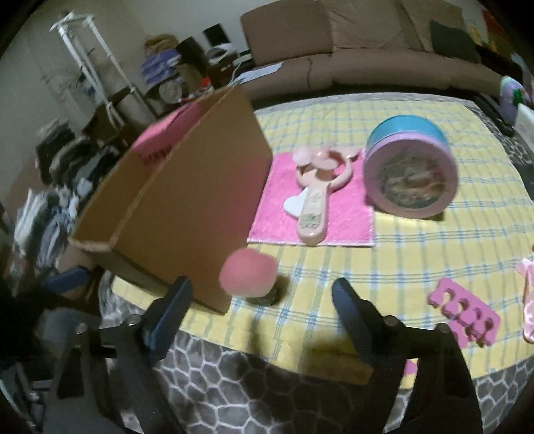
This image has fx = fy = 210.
In a left-right mirrored copy of this photo, which side shows the yellow checked cloth at (395, 268), right or left?
left
Where would the yellow checked cloth at (395, 268) land, bottom or top, once the image is given a quarter-turn clockwise?
bottom
